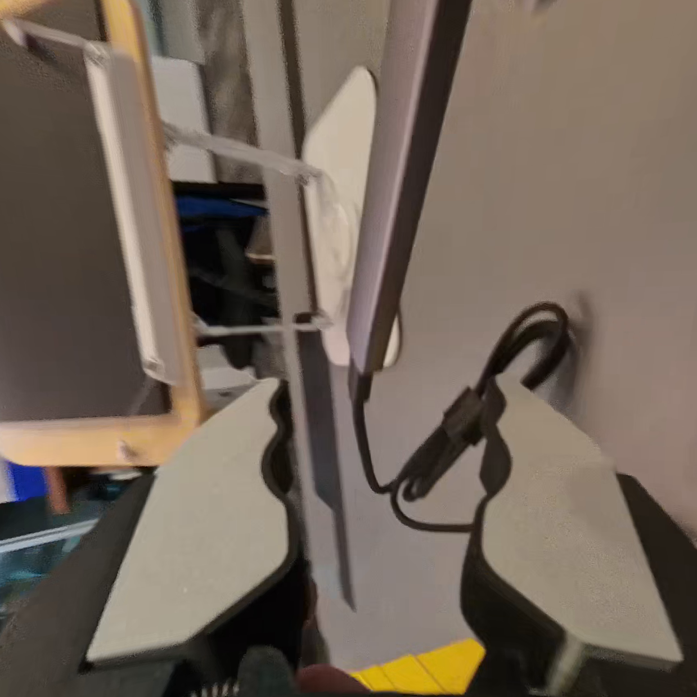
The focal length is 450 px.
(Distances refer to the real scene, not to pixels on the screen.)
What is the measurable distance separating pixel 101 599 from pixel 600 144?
22.6 centimetres

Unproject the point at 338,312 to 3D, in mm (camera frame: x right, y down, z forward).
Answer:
(-7, -30, 458)

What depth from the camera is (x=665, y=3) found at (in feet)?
0.556

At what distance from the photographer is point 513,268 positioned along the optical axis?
0.245 m

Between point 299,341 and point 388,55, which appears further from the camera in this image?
point 299,341

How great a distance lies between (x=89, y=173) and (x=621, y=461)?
1.230 feet

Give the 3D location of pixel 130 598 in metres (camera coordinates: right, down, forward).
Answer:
(-0.032, 0.037, 0.065)

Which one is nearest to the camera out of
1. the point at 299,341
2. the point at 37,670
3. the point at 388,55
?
the point at 37,670

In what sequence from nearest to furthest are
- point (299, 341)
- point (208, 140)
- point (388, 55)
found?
point (388, 55), point (208, 140), point (299, 341)

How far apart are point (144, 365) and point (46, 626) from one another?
283mm

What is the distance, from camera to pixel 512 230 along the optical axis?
0.244 m

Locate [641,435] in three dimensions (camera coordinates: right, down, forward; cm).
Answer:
(12.6, 3.8, 18.0)

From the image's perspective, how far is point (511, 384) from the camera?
4.49 inches

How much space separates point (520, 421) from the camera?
0.100 meters

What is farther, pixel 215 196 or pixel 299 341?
pixel 215 196

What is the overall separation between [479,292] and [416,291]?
0.071 meters

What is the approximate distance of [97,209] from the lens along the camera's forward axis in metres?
0.347

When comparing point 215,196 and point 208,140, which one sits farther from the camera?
point 215,196

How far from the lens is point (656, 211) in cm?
17.3

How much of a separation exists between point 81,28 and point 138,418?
10.15 inches

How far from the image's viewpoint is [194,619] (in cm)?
6.1

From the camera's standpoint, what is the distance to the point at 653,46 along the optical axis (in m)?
0.173

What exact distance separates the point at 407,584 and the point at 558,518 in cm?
37.9
